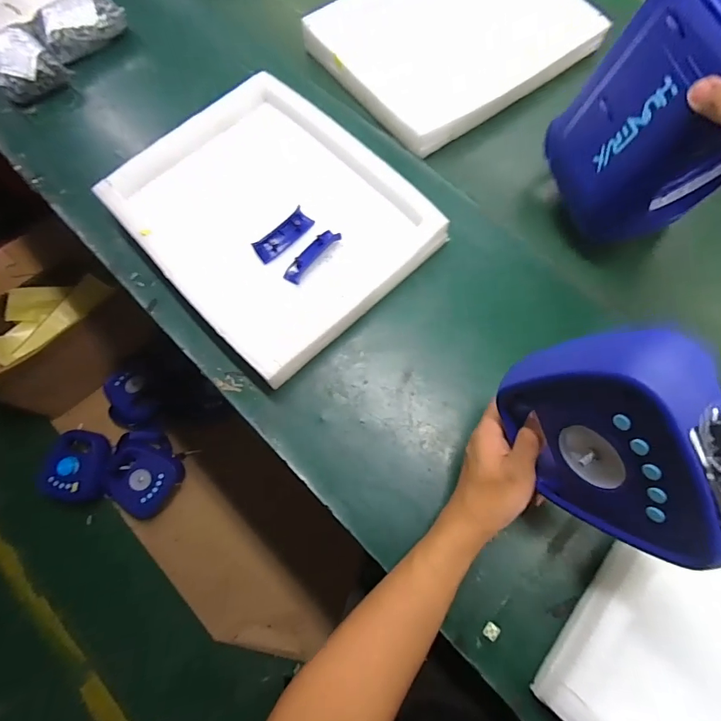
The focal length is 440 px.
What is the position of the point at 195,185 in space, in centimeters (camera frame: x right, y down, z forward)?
(-22.2, -23.5, 58.5)

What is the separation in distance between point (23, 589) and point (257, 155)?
1246mm

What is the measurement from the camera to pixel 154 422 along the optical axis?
118.4 cm

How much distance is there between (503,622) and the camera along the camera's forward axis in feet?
1.363

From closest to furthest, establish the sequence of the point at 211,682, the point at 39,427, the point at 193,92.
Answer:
1. the point at 193,92
2. the point at 211,682
3. the point at 39,427

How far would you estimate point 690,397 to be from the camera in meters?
0.251

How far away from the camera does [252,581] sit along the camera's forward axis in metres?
1.089

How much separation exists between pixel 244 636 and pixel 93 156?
3.426ft

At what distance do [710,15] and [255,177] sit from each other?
49.1 centimetres

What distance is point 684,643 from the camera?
1.265 ft

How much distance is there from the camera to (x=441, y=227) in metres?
0.522

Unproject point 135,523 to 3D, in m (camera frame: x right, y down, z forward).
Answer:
(-0.568, 0.413, 1.099)

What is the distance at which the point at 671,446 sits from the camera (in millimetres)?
258

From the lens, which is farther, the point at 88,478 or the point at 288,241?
the point at 88,478

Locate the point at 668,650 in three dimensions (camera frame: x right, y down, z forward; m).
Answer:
(0.271, 0.256, 0.383)

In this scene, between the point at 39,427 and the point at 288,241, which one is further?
the point at 39,427

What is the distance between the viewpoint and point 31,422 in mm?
1289

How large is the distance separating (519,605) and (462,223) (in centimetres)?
43.7

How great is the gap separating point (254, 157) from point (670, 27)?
18.71 inches

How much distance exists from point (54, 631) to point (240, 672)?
1.613ft

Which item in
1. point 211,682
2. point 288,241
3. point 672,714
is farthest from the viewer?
point 211,682

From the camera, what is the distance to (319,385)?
498mm

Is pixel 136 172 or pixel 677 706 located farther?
pixel 136 172
